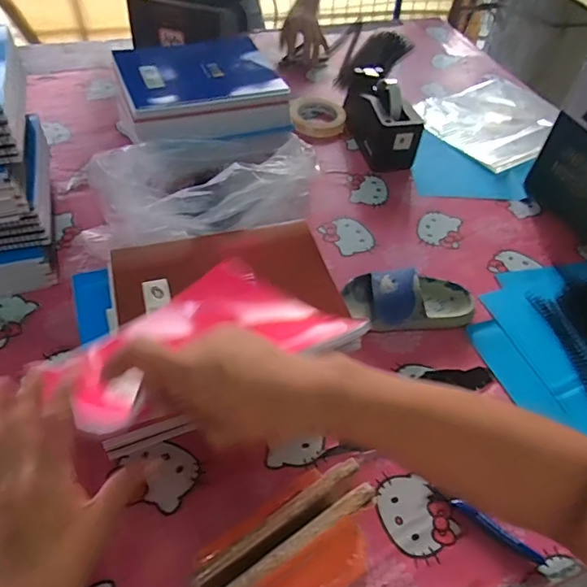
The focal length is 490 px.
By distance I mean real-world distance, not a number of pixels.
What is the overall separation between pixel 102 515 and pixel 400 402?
207 millimetres

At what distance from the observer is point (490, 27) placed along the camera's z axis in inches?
90.07

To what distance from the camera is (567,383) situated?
60.9cm

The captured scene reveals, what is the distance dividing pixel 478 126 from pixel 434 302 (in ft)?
1.947

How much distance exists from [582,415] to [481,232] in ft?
1.052

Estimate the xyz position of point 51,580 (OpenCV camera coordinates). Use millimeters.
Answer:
(-144, 170, 290)

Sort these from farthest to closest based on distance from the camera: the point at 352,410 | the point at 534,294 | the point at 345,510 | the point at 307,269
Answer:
1. the point at 534,294
2. the point at 307,269
3. the point at 345,510
4. the point at 352,410

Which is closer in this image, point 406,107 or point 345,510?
point 345,510

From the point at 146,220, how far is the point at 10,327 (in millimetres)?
211

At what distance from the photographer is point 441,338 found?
2.047ft

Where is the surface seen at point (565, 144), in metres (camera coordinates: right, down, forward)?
(0.435, -0.238, 0.782)

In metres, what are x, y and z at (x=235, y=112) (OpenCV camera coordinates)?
(-0.091, -0.282, 0.762)

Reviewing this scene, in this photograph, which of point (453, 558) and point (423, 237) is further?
point (423, 237)

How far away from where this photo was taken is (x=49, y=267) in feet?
2.066

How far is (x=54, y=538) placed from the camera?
29.5cm

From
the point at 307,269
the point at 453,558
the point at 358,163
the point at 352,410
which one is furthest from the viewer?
the point at 358,163

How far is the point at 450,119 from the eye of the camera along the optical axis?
1084mm

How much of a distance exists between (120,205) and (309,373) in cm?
45.4

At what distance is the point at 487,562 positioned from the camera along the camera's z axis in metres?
0.465

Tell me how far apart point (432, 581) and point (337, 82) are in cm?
97.7

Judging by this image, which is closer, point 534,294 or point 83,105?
point 534,294

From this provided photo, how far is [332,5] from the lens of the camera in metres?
1.888

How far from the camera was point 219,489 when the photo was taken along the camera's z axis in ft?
1.638
